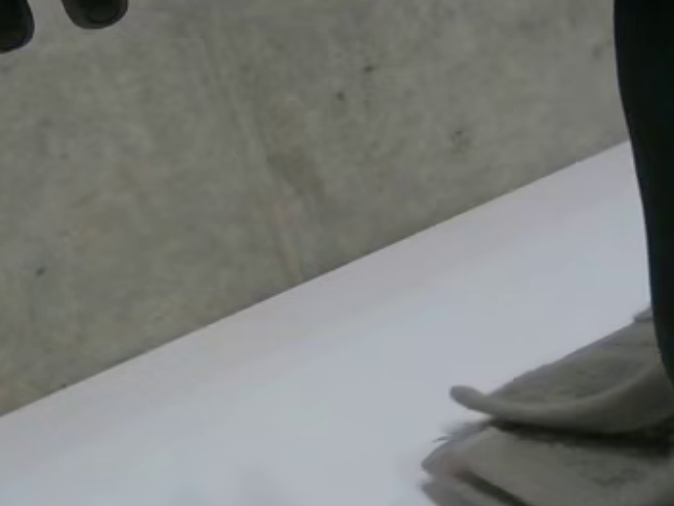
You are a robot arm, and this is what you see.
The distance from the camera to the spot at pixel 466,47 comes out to 0.752 meters.
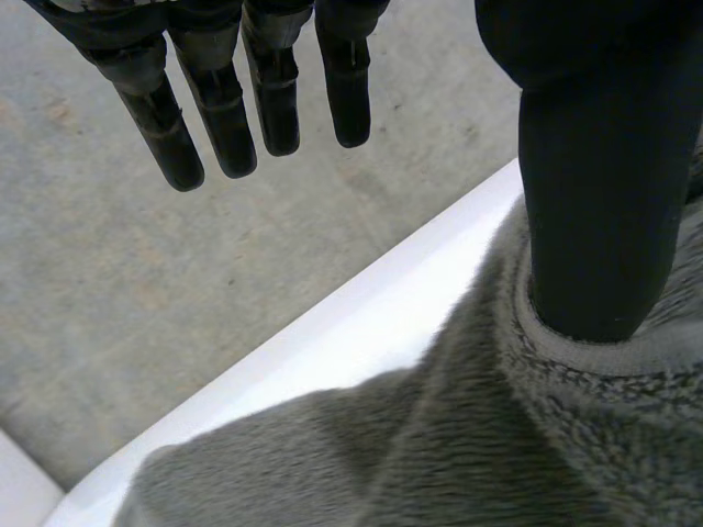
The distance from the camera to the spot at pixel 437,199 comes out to 0.660 meters.
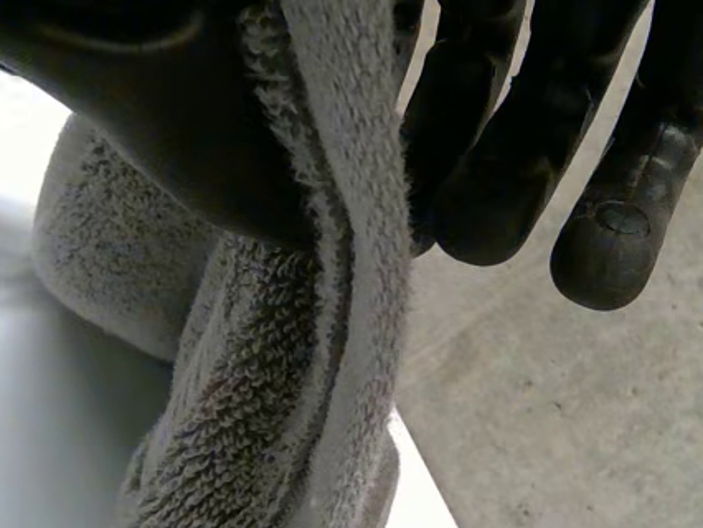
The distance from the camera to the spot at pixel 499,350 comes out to 0.701 meters.
